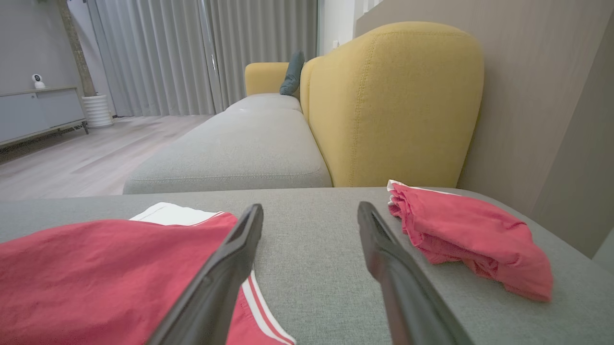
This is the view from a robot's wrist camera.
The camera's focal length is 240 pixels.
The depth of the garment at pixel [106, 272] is 211 millimetres.
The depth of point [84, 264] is 209 millimetres.
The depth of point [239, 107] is 1620 millimetres.
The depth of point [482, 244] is 220 millimetres.
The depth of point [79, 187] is 1328 millimetres.
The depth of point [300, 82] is 2271 millimetres.
